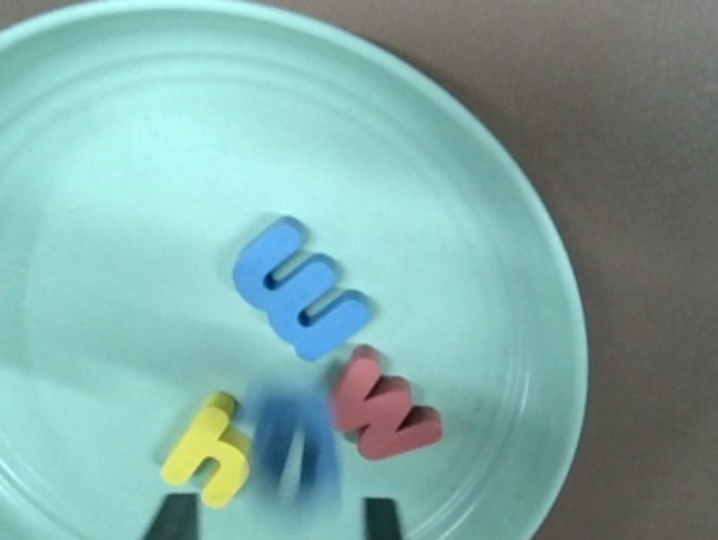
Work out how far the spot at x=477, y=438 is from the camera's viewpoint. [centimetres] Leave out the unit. 21.5
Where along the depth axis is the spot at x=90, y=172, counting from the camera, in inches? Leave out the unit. 7.7
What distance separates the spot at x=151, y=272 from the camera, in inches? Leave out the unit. 8.1
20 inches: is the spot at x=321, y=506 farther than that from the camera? no
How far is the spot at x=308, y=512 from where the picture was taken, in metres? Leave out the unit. 0.233
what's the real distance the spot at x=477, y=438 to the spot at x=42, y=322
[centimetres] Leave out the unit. 13.2
